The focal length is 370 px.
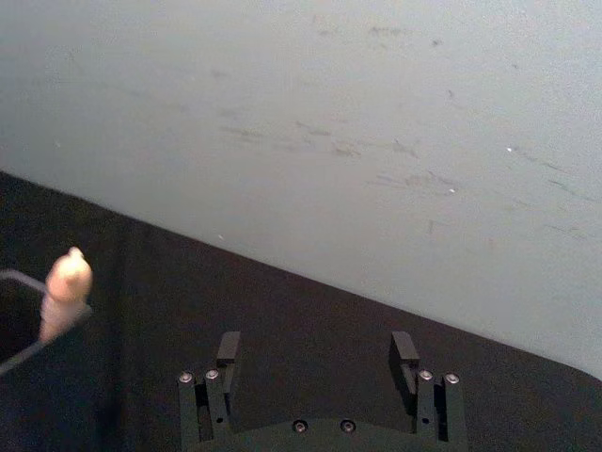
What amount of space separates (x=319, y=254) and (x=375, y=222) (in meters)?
0.08

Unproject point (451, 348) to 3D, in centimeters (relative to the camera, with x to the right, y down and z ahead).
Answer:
(16.1, 13.0, 38.9)

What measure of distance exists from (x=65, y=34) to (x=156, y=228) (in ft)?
0.90

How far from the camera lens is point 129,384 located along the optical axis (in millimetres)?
300

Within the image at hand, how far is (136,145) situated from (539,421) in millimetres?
545

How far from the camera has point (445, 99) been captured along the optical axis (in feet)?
1.14

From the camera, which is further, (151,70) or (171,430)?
(151,70)

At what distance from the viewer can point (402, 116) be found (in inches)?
14.39

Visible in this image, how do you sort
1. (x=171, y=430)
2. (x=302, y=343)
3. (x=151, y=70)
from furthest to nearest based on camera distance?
(x=151, y=70) → (x=302, y=343) → (x=171, y=430)

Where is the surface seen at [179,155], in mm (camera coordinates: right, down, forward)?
(-155, -91, 479)

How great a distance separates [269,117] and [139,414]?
312 millimetres

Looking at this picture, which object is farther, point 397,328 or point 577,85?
point 397,328

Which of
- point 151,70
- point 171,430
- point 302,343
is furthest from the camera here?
point 151,70

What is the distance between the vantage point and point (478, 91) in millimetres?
334

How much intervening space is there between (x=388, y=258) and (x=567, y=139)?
0.20 m

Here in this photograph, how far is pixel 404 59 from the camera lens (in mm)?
346

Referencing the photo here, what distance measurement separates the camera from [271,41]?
385mm

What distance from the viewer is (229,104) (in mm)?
428

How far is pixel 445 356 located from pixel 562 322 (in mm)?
130

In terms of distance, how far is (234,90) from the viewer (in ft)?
1.38

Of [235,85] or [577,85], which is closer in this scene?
[577,85]

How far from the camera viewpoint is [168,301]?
1.273 feet

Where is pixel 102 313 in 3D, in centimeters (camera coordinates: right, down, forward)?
(-19.2, 8.5, 36.0)
